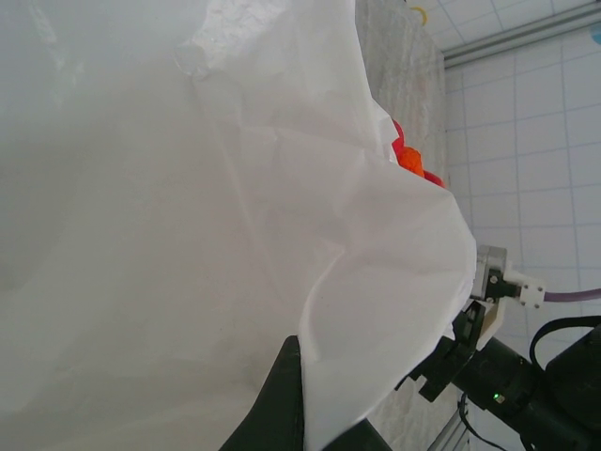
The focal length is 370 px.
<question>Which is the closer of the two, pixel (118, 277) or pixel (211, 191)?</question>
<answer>pixel (118, 277)</answer>
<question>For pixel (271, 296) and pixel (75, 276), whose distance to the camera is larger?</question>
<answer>pixel (271, 296)</answer>
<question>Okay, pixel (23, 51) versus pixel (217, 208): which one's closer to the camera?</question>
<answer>pixel (23, 51)</answer>
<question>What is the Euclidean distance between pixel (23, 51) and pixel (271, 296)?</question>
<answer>20.3 centimeters</answer>
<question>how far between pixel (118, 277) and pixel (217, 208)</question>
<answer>7.8 centimeters</answer>
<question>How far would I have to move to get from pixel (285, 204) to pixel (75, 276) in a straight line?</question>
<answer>13.4 centimeters</answer>
